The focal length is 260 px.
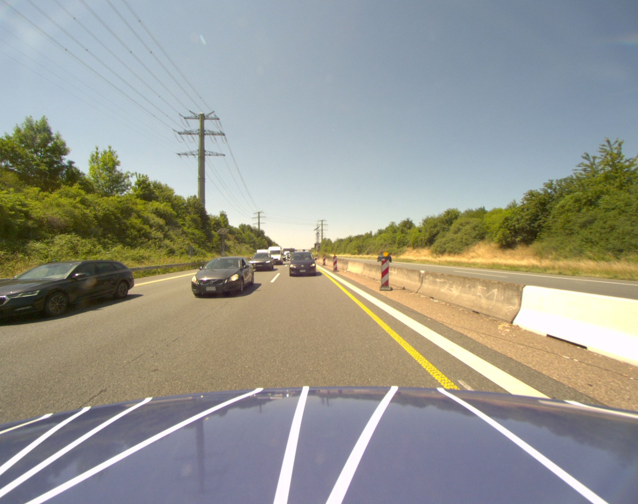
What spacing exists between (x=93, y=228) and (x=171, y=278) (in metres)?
10.4

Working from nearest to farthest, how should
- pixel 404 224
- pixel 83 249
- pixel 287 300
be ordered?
pixel 287 300 < pixel 83 249 < pixel 404 224

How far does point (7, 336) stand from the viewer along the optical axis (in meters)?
5.34

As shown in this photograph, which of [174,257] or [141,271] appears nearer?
[141,271]

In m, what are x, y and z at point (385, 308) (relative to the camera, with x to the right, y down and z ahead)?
(1.88, 1.62, 7.58)

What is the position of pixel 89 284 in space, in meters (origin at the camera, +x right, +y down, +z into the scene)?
(-7.17, 1.01, 7.77)

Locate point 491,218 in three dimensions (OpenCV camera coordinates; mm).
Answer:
(23102, -4435, 36716)

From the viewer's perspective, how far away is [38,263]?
14348 millimetres

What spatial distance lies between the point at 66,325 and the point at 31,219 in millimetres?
18074

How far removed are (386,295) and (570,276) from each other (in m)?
20.1

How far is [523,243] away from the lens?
3366cm

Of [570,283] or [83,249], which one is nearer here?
[570,283]

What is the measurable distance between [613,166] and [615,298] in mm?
25225

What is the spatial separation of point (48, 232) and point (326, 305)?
2300 centimetres

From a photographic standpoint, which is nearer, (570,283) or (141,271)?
(570,283)

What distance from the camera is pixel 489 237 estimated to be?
39907 millimetres

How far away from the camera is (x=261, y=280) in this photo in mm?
15635

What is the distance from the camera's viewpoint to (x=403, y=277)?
10771mm

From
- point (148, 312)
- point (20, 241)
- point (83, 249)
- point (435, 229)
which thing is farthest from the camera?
point (435, 229)

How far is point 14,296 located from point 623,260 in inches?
1311

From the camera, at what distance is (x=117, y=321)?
659 centimetres

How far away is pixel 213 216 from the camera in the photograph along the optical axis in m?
62.4

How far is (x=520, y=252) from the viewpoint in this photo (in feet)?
106
